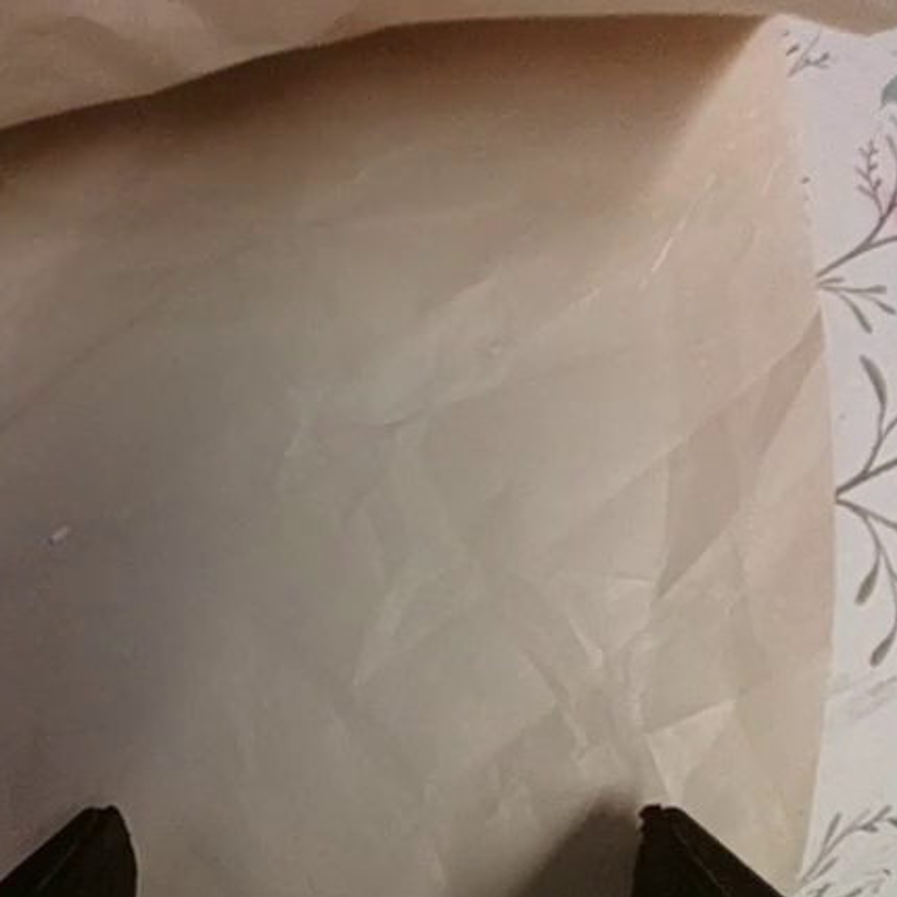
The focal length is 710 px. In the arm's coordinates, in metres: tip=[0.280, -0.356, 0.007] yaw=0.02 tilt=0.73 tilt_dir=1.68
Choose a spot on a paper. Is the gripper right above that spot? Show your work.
Paper: pixel (346, 525)
Going straight down, the gripper lands at: (383, 846)
Error right in the image ≈ -0.006 m
Error up in the image ≈ 0.050 m
Image right, in the arm's axes = (cos(yaw), sin(yaw)) = (cos(0.02), sin(0.02)) = (1.000, 0.020)
Image up, in the arm's axes = (-sin(yaw), cos(yaw)) = (-0.020, 1.000)
Move = error right × image right + error up × image up = -0.006 × (1.000, 0.020) + 0.050 × (-0.020, 1.000) = (-0.007, 0.050) m
Target = tip + move = (0.280, -0.356) + (-0.007, 0.050) = (0.273, -0.306) m
Length of the move = √((-0.007)² + 0.050²) = 0.050 m
Lined up (within 0.02 m)? 0.050 ≥ 0.02, so no
